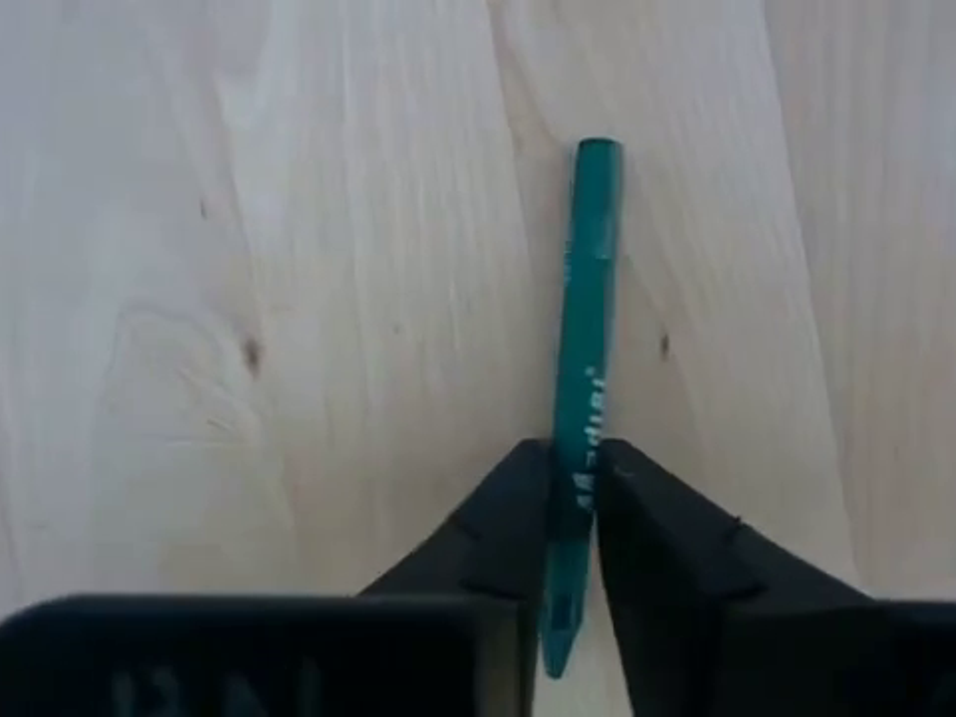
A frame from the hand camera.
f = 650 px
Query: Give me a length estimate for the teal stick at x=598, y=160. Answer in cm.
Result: 8.3 cm.
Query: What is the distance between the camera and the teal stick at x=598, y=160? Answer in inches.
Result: 3.9 in.
